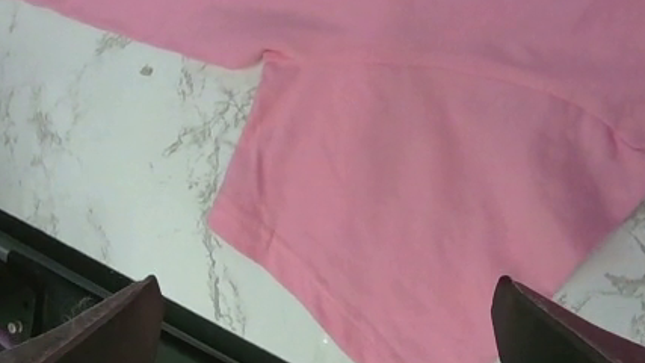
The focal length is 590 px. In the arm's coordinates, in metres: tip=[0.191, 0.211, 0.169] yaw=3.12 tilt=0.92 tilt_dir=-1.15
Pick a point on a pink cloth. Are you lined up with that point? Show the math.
Pink cloth: at (497, 35)
Where the gripper would land, going straight down: (486, 236)
Offset right in the picture: about 0.005 m
Offset up in the picture: about 0.095 m
Picture right, in the arm's axes = (cos(yaw), sin(yaw)) = (cos(3.12), sin(3.12)) = (-1.000, 0.022)
Picture up, in the arm's axes = (-sin(yaw), cos(yaw)) = (-0.022, -1.000)
Move = offset right * picture right + offset up * picture up = 0.005 * (-1.000, 0.022) + 0.095 * (-0.022, -1.000) = (-0.007, -0.095) m
Target = tip + move = (0.191, 0.211) + (-0.007, -0.095) = (0.184, 0.116) m
Distance to move = sqrt((-0.007)^2 + (-0.095)^2) = 0.095 m
Lined up (within 0.02 m)? 0.095 >= 0.02, so no
